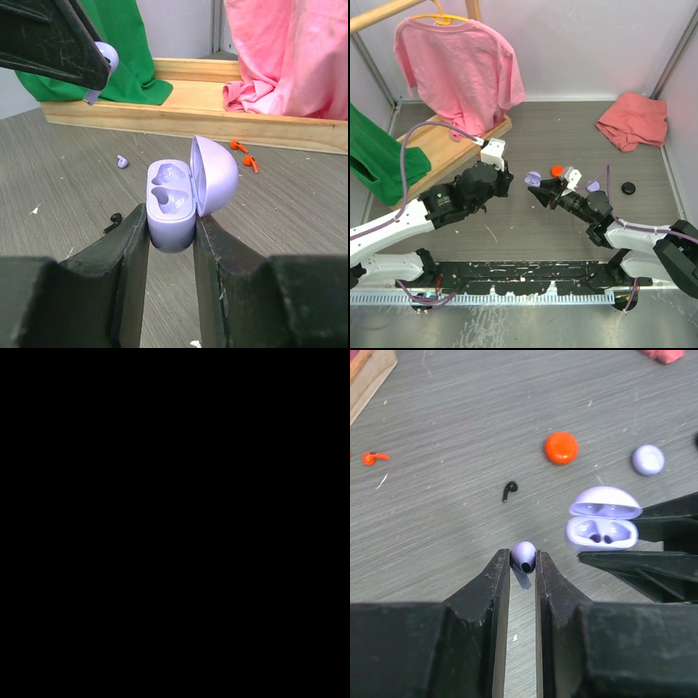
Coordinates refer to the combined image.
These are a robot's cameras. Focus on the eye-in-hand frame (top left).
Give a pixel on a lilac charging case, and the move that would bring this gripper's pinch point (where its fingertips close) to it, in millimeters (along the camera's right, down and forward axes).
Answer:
(172, 195), offset (1, -10, -26)

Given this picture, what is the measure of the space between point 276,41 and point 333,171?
0.907 ft

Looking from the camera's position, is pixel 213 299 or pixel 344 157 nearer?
pixel 213 299

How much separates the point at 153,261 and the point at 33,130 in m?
0.396

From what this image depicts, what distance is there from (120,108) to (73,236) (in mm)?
244

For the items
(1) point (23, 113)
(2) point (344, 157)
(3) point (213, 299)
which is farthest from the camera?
(1) point (23, 113)

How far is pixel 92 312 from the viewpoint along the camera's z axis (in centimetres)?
5.5

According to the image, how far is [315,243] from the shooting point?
1.081ft

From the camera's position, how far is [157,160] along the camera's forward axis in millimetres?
466

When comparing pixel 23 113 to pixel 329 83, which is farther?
pixel 23 113

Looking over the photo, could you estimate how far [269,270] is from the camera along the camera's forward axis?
3.5cm

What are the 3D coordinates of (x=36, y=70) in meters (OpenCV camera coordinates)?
(-0.063, -0.048, 0.131)

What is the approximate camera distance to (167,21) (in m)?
0.751

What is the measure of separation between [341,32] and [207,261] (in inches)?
14.99

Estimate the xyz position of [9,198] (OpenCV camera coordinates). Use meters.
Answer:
(-0.245, 0.037, 0.422)

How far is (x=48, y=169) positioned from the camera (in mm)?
468

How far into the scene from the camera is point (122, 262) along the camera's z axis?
0.257 feet

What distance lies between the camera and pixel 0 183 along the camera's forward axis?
1.475 ft
